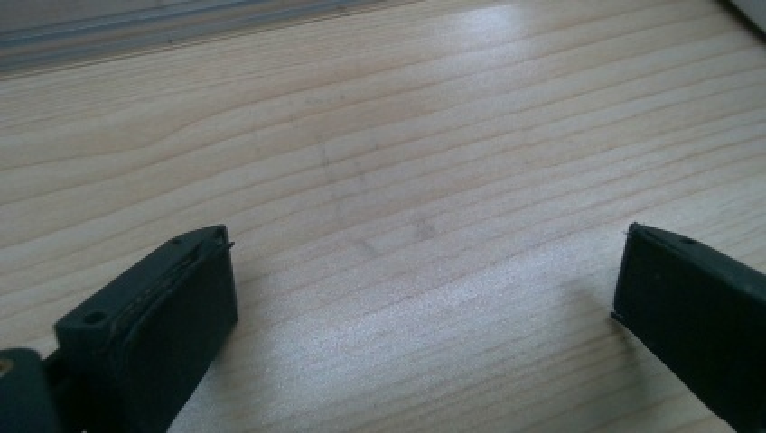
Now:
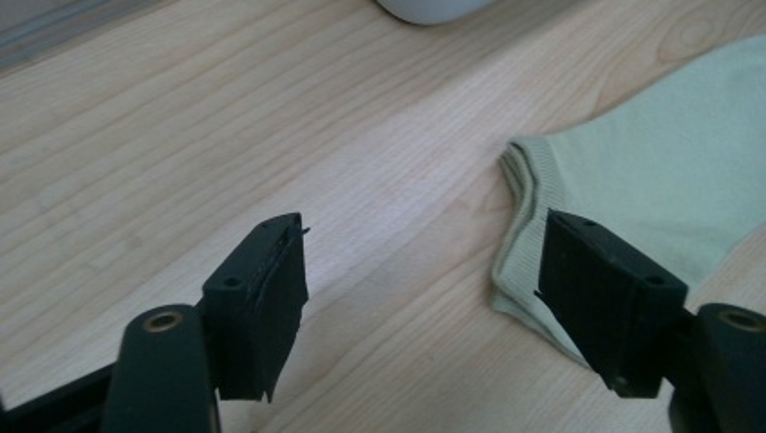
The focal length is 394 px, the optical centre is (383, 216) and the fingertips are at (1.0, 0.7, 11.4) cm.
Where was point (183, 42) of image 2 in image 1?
[506, 25]
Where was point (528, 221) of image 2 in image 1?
out of view
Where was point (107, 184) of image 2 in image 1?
[403, 153]
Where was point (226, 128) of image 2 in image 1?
[554, 126]
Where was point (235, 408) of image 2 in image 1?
out of view
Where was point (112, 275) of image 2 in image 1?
[392, 265]
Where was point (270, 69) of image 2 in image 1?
[609, 74]
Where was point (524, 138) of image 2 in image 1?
out of view
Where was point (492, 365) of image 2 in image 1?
out of view
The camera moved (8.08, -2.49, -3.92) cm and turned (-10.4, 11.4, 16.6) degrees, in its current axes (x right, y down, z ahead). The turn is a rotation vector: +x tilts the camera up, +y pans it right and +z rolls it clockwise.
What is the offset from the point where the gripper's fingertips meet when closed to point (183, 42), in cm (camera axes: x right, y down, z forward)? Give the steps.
Same point in image 1: (506, 25)
Lens distortion: small
With the camera's turn undone = (506, 25) rotated by (10.4, -11.4, -16.6) degrees = (359, -84)
Parallax in x = 359 - 183 = 176 px
Pixels from centre = 359 - 383 = -24 px
Depth = (focal length × move right - pixels from centre × move ahead) / parallax = (394 × 8.08 - (-24) × (-3.92)) / 176 = (3183.52 - 94.08) / 176 = 3089.44 / 176 = 17.6 cm
Right of the camera = (x - centre x) × depth / focal length = (183 - 383) × 17.6 / 394 = -8.9 cm
Down from the camera = (y - centre y) × depth / focal length = (42 - 216) × 17.6 / 394 = -7.8 cm
From the fingertips = (right, down, depth) - fingertips = (-8.9, -7.8, 17.6) - (1.0, 0.7, 11.4) = (-9.9, -8.5, 6.2) cm
Between the fingers? no
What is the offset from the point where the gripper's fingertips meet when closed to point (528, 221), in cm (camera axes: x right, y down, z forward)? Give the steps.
Same point in image 1: out of view, so can't triangulate
Depth ≈ 16.0 cm
Right of the camera = (x - centre x) × depth / focal length = (528 - 383) × 16.0 / 394 = 5.9 cm
Down from the camera = (y - centre y) × depth / focal length = (221 - 216) × 16.0 / 394 = 0.2 cm
From the fingertips = (right, down, depth) - fingertips = (5.9, 0.2, 16.0) - (1.0, 0.7, 11.4) = (4.9, -0.5, 4.6) cm
Between the fingers? no
